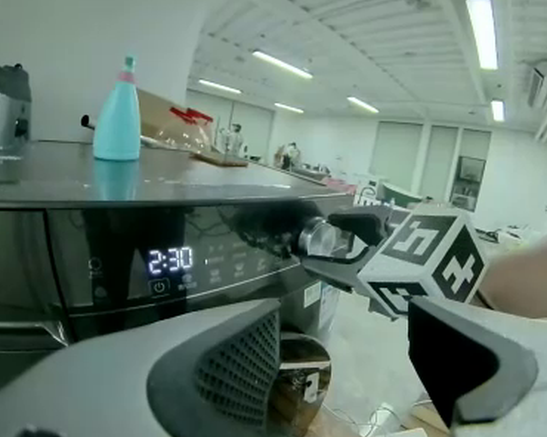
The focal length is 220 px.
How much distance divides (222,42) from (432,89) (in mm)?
4167

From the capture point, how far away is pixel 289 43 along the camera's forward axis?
10.294 ft

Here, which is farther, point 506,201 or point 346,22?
point 506,201

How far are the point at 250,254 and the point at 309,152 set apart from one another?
5.720m

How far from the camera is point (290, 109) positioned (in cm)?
564.7

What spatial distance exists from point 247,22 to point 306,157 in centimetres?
352.8

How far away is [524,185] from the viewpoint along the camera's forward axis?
259.3 centimetres

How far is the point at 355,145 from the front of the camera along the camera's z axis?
15.996 feet

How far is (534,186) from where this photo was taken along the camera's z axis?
2.430 meters

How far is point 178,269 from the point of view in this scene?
215mm

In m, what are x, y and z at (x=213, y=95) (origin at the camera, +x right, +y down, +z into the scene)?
(-1.820, -3.307, 5.813)

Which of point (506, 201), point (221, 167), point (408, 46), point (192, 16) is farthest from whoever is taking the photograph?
point (506, 201)

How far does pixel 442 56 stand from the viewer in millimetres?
1961

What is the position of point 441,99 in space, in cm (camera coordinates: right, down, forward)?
(338.3, -251.4, 332.2)

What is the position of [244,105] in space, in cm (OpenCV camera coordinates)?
(-89.8, -296.1, 567.2)

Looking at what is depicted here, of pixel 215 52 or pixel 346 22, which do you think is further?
pixel 215 52

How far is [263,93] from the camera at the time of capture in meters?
5.291

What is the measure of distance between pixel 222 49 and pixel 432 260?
17.103 ft

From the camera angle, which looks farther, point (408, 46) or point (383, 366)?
point (408, 46)

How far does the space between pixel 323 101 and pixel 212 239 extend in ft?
18.151

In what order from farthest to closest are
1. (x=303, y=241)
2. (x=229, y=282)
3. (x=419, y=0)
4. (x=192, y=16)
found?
1. (x=192, y=16)
2. (x=419, y=0)
3. (x=303, y=241)
4. (x=229, y=282)

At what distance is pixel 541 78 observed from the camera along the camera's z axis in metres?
1.000

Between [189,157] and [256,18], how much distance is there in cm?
335.0
